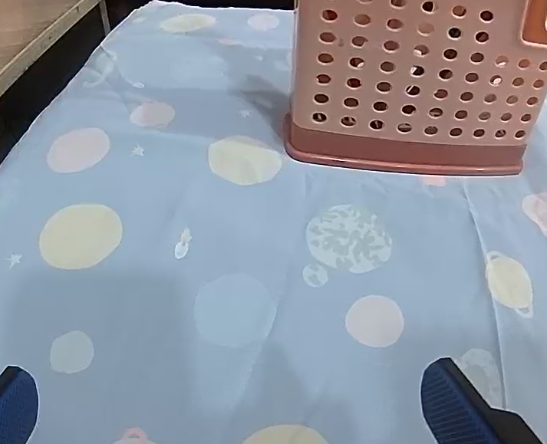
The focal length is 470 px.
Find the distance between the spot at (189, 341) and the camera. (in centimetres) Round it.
22 centimetres
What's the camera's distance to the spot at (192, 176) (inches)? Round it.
12 inches
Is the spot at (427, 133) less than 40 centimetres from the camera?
yes
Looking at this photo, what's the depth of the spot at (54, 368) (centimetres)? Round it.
21 centimetres
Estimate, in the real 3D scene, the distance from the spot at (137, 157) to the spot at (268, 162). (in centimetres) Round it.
9 centimetres
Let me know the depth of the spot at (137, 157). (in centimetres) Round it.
32 centimetres
